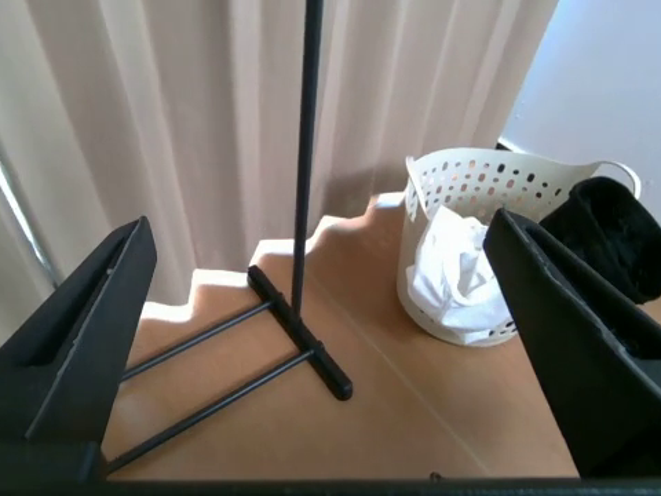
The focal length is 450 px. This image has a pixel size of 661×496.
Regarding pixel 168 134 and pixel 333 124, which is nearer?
pixel 168 134

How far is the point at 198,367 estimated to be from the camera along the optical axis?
3.191 feet

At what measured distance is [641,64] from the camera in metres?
1.18

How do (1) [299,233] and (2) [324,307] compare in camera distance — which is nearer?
(1) [299,233]

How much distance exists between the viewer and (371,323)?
3.638 feet

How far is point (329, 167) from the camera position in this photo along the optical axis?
116.7 cm

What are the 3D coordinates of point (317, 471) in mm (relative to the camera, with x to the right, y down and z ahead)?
(-26, 419, 841)

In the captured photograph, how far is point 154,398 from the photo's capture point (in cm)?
91.0

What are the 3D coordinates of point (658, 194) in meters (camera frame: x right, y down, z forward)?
(0.859, -0.140, 1.261)

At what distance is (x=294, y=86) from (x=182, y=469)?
2.562 feet

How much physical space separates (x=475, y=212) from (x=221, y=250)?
0.66 metres

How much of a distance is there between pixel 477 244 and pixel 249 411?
0.56 metres

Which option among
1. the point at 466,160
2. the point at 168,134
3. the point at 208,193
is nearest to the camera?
the point at 168,134

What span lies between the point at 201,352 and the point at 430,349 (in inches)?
20.76

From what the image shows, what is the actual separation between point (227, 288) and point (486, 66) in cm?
92.5

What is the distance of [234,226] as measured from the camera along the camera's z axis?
1.03 m

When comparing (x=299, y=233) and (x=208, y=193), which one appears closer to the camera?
(x=299, y=233)

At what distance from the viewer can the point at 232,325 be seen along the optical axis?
41.28 inches

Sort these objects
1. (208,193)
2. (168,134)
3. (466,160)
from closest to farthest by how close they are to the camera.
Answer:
(168,134), (208,193), (466,160)

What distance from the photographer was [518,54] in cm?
131.8

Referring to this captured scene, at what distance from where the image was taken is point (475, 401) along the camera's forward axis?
3.255ft

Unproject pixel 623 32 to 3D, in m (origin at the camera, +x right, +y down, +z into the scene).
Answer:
(0.721, -0.535, 1.180)

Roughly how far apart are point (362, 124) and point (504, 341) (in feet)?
1.98
